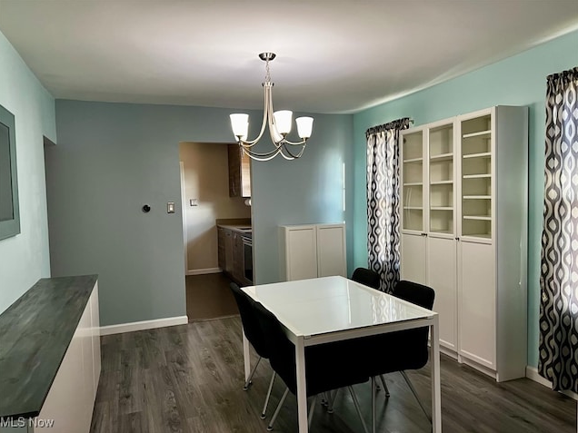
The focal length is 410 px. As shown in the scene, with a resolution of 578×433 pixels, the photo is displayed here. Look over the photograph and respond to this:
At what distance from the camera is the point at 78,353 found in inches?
83.9

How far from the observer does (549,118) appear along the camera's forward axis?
285cm

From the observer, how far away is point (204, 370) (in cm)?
346

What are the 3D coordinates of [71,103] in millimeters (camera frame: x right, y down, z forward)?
(-2252, -1175, 4246)

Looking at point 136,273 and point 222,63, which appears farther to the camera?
point 136,273

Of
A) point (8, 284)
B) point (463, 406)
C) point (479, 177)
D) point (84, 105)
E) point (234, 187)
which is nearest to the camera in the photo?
point (8, 284)

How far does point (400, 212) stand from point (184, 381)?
2.57m

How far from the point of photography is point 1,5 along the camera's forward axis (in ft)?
7.03

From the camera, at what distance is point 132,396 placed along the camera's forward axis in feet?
9.98

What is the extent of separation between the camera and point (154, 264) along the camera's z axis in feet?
15.2

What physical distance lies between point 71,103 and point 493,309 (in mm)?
4390

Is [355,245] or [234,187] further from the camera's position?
[234,187]

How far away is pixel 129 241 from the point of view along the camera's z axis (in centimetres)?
452

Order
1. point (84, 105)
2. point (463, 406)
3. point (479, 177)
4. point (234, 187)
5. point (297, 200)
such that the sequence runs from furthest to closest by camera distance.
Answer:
point (234, 187)
point (297, 200)
point (84, 105)
point (479, 177)
point (463, 406)

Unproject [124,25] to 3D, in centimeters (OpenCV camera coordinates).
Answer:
(-96, -112, 240)

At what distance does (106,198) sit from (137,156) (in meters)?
0.56

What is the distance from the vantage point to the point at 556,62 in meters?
2.88

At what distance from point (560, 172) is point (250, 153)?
7.17 feet

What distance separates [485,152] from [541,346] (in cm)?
157

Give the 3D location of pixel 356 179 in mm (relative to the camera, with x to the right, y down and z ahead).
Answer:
(903, -497, 5483)

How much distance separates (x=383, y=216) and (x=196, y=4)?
3.15 meters

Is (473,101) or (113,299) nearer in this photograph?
(473,101)

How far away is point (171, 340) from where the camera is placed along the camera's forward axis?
4203 mm
